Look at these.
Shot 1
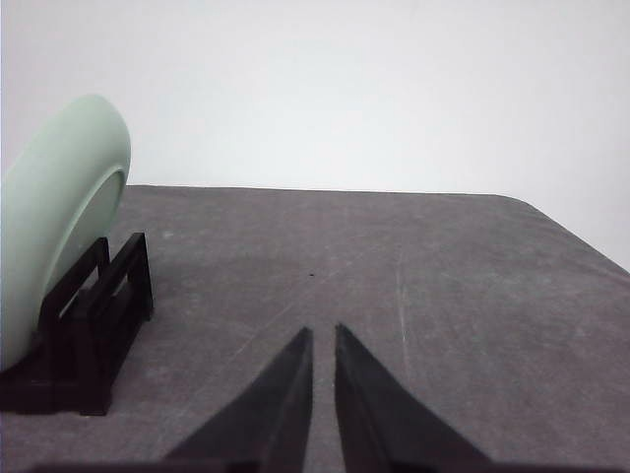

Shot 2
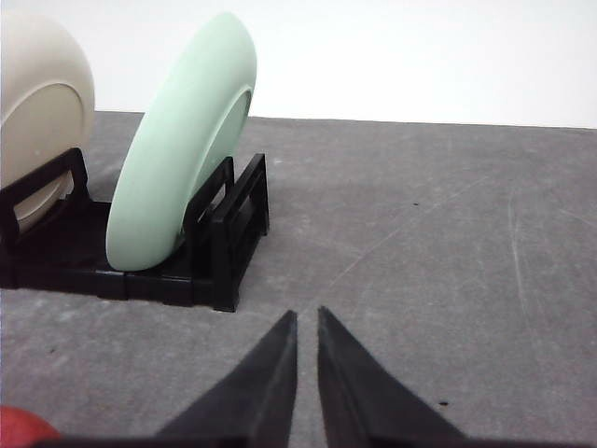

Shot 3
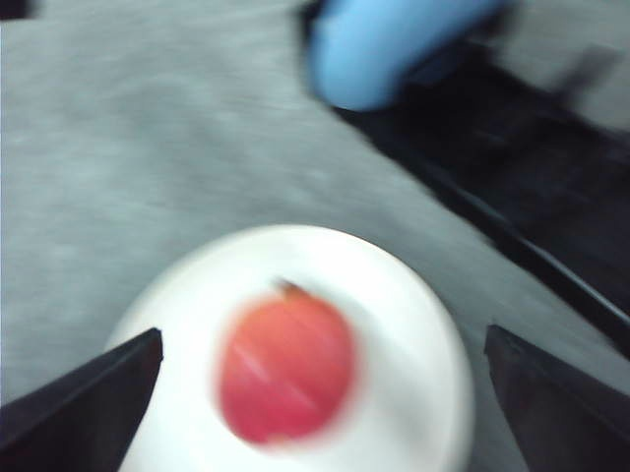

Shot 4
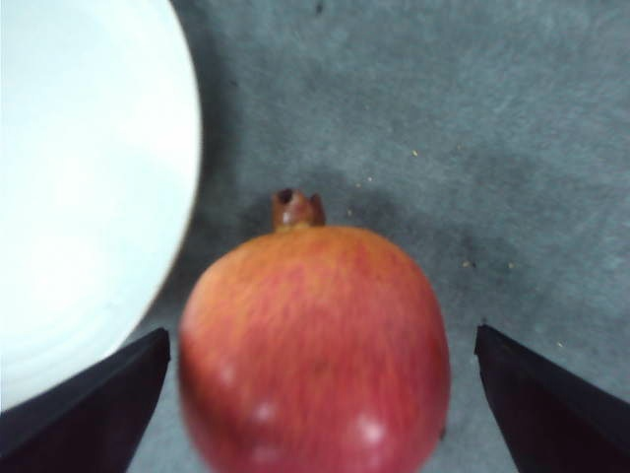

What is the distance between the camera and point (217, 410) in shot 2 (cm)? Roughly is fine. Approx. 7 centimetres
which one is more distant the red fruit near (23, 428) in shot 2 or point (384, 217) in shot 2 Point (384, 217) in shot 2
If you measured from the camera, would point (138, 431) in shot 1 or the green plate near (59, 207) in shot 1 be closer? The green plate near (59, 207) in shot 1
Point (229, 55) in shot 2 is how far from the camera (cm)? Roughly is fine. Approx. 25 centimetres
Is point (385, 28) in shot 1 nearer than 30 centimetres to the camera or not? No
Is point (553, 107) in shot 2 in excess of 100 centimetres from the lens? No
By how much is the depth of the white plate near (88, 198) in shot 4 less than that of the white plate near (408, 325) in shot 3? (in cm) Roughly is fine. 10 centimetres
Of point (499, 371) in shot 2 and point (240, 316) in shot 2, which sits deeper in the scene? Point (240, 316) in shot 2
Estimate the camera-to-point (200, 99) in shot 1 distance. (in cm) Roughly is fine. Approx. 68 centimetres
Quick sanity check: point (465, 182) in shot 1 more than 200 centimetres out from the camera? No
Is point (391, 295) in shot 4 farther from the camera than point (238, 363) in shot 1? No
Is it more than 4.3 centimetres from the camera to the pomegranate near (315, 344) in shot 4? Yes
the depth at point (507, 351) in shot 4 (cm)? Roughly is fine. Approx. 11 centimetres
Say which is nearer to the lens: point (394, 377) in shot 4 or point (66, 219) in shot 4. Point (394, 377) in shot 4
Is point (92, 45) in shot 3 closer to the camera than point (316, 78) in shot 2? Yes
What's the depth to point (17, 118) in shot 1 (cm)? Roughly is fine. Approx. 68 centimetres
